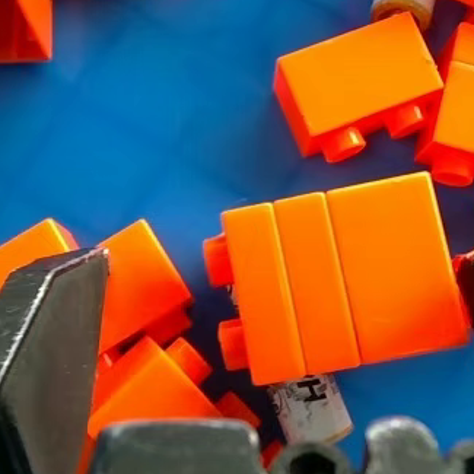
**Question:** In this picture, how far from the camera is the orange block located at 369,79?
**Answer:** Close to 120mm.

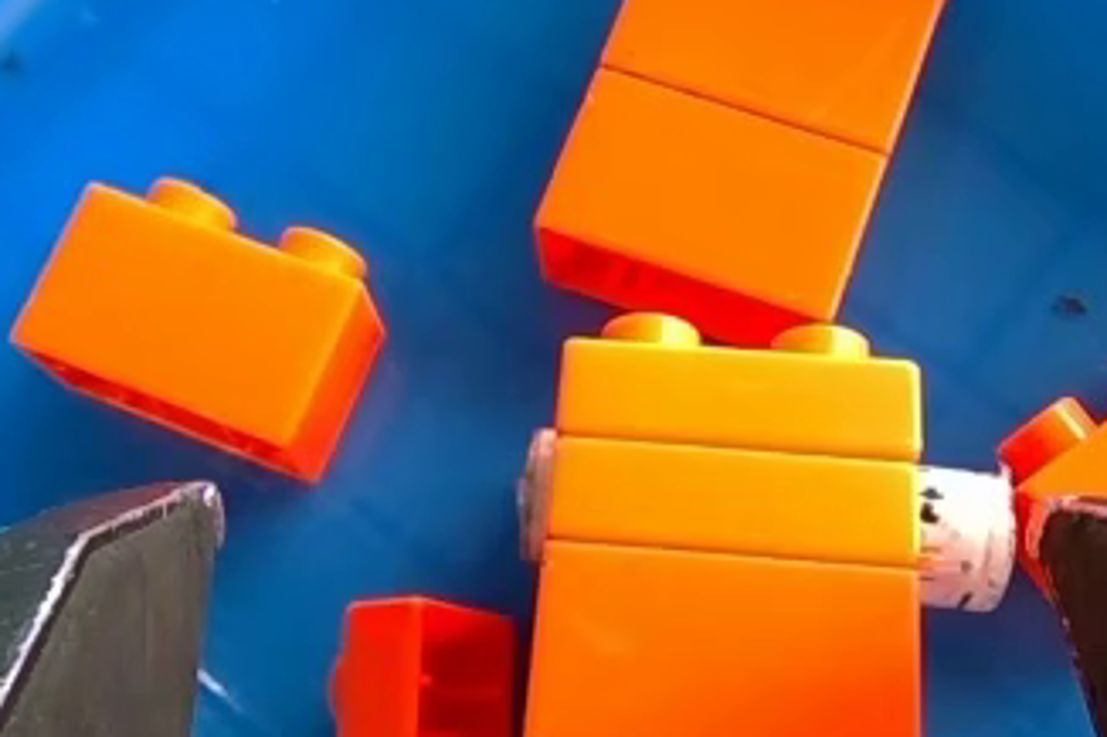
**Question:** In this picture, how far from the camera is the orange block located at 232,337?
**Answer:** Close to 128mm.

